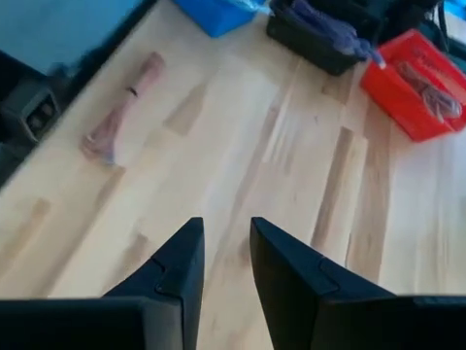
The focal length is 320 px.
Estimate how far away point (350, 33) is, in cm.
41.4
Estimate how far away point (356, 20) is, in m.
0.489
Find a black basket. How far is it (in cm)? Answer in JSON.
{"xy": [306, 43], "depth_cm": 45.1}
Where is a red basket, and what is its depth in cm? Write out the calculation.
Location: (410, 48)
Endpoints: (392, 117), (449, 61)
Size in pixels = √((449 - 392)² + (117 - 61)²) = 80 px
Physical size ≈ 12.3 cm
Distance = focal length × physical size / size in pixels = 320 × 12.3 / 80 = 49.2 cm
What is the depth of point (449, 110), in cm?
38.2
